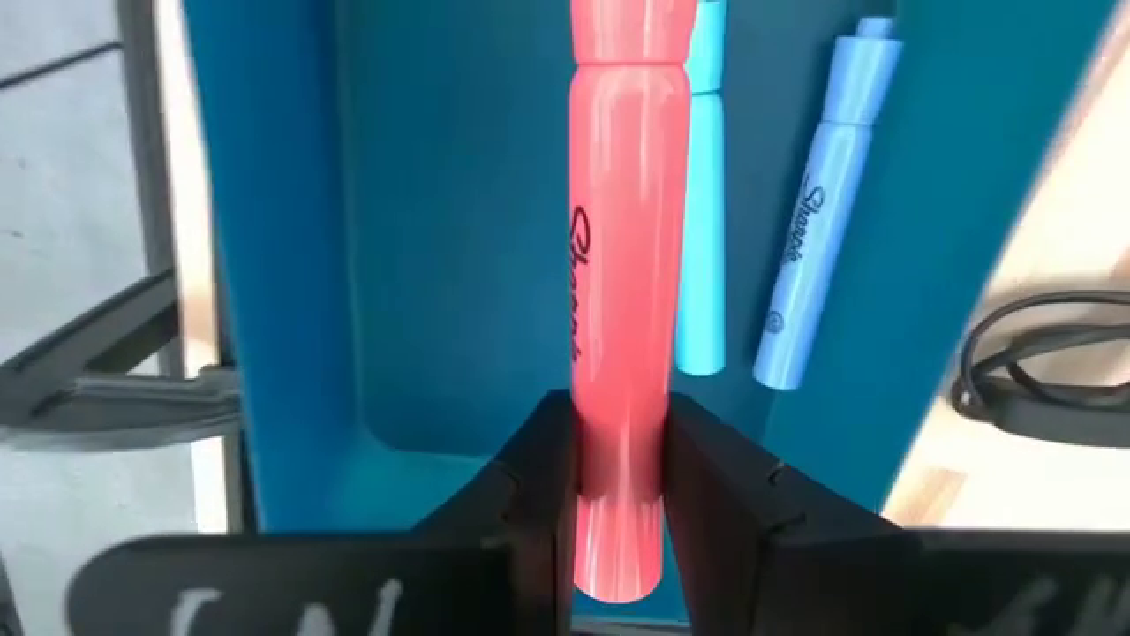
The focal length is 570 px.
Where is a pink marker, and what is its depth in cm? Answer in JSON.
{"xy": [629, 96], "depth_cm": 7.3}
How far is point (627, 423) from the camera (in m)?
0.089
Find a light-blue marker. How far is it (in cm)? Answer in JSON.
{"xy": [866, 59], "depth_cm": 16.4}
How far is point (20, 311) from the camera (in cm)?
113.7
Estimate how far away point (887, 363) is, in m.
0.172
